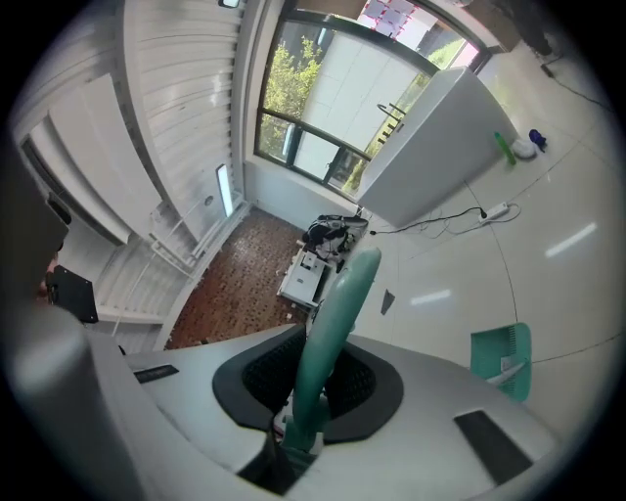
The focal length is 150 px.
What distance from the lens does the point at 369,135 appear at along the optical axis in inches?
116.12

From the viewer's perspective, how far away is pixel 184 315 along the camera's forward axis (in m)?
3.617

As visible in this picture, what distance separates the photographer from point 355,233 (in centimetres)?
421.2

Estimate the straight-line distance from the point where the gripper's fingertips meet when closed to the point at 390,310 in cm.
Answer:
199.5

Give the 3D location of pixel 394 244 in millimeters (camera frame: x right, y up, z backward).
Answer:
(1398, 125, -2251)

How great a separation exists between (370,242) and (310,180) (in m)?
2.871

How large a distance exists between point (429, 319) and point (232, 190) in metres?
6.531

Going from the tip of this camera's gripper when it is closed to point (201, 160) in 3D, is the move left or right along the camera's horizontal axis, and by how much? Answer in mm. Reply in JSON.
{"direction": "left", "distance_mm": 2760}

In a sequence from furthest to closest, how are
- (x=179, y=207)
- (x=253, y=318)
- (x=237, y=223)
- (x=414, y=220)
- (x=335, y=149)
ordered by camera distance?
(x=237, y=223), (x=253, y=318), (x=335, y=149), (x=179, y=207), (x=414, y=220)

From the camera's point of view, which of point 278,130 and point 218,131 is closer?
point 218,131

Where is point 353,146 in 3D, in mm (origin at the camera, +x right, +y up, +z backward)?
(1138, 2767, -3318)

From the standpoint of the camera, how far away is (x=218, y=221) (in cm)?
457.9

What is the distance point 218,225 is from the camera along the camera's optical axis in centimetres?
461.8

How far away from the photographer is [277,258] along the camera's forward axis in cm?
537.8

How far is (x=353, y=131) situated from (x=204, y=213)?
195.85 inches

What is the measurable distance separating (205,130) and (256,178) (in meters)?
2.363

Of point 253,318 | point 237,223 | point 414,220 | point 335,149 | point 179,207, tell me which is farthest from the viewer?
point 237,223

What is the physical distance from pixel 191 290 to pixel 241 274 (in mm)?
1753

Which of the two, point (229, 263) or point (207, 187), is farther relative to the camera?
point (229, 263)

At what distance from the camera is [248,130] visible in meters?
3.386

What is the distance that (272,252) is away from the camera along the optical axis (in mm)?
5411

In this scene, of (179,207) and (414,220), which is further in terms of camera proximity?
(179,207)

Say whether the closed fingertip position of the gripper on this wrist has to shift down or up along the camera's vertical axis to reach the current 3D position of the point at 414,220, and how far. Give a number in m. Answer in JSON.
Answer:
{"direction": "up", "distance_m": 0.527}

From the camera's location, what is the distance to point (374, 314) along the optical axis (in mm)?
1936

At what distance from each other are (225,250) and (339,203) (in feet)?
14.058

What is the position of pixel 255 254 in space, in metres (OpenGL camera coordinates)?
(-1.977, -0.117, -5.190)

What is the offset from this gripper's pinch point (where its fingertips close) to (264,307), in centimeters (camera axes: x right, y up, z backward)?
(-148.6, -178.5, -445.8)
